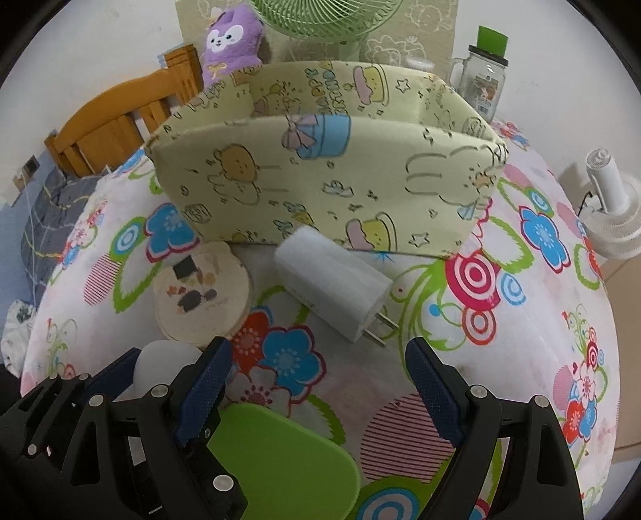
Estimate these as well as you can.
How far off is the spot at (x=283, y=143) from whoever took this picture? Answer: 9.6 centimeters from the camera.
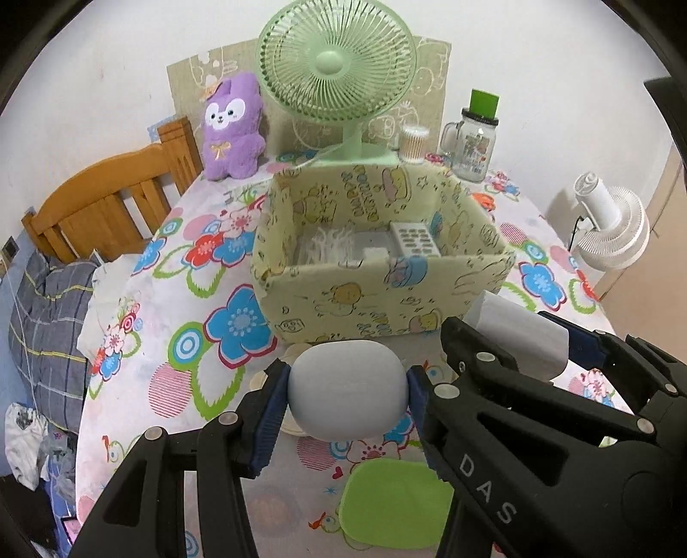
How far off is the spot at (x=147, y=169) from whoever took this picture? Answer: 45.0 centimeters from the camera.
